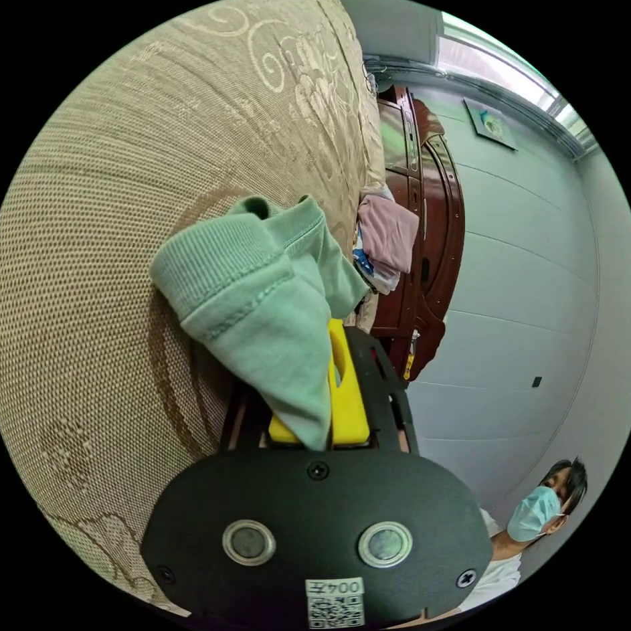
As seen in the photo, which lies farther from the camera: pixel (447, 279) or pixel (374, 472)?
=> pixel (447, 279)
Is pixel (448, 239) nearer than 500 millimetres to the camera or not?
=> no
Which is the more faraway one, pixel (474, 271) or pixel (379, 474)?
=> pixel (474, 271)
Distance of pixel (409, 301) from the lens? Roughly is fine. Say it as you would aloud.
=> one thousand twenty-eight millimetres
